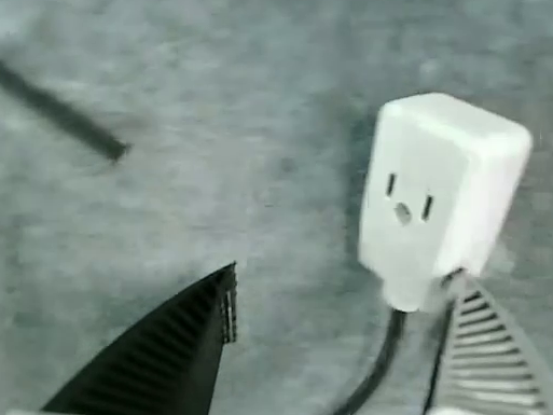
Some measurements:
<question>Length of the straight line joining the white boxy plastic outlet socket near x=442, y=197 and the grey felted worktop near x=190, y=57?</question>
<answer>2.6 in.</answer>
<question>Could you estimate how far the grey felted worktop near x=190, y=57 is from the camera?</question>
<answer>4.6 in.</answer>
<question>Give the depth of the white boxy plastic outlet socket near x=442, y=197 relative to the camera.</question>
<answer>4.2 in.</answer>
<question>Under 10 in from the camera, point x=483, y=93?</question>
<answer>Yes.</answer>
<question>Work out how far point x=351, y=63 is from the camera's viewpoint.</question>
<answer>4.7 in.</answer>
<question>Work out which of point x=321, y=227 and point x=342, y=376 is closer to the camera.</question>
<answer>Point x=321, y=227.</answer>
<question>I want to know how far point x=351, y=63 is from point x=240, y=90.</question>
<answer>1.1 in.</answer>
